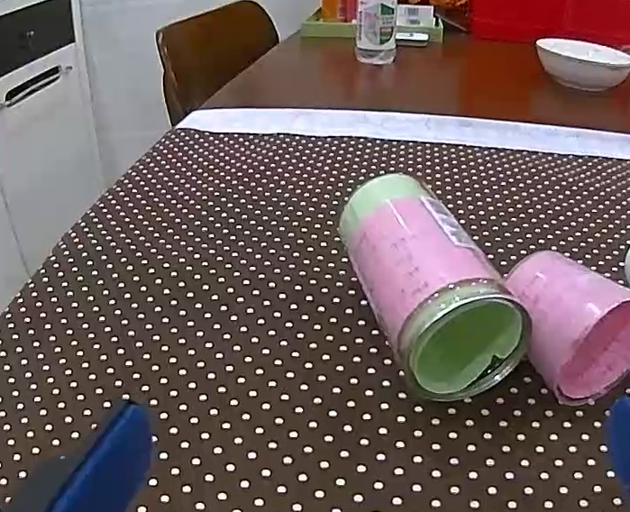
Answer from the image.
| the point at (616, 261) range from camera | 14.7 in. |
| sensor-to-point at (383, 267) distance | 11.4 in. |
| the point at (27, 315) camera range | 13.3 in. |
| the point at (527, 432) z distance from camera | 10.0 in. |
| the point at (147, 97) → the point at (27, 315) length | 52.7 in. |
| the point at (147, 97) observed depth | 60.6 in. |
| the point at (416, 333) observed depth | 9.8 in. |
